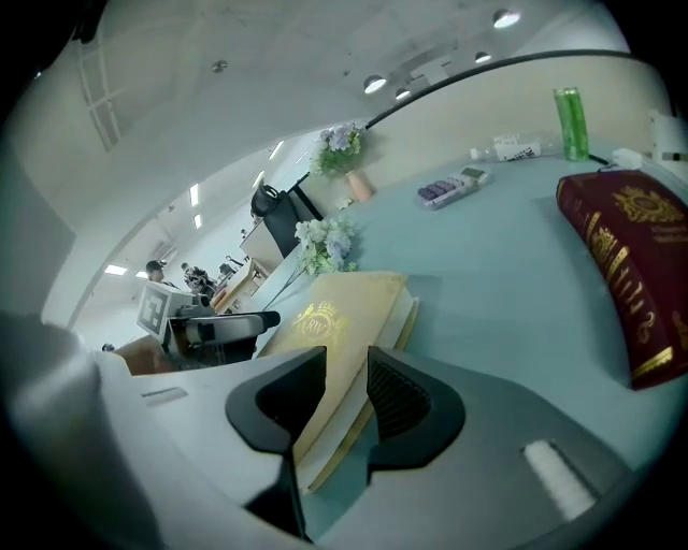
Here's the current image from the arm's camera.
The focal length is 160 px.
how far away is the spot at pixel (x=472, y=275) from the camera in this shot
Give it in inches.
6.0 in
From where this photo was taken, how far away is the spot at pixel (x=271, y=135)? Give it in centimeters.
226.2 cm
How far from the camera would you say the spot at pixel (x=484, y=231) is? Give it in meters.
0.179 m
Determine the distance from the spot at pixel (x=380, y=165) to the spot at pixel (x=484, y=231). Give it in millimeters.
535 mm
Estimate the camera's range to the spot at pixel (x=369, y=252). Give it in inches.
12.4 in
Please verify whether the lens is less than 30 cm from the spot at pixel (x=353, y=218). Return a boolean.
false
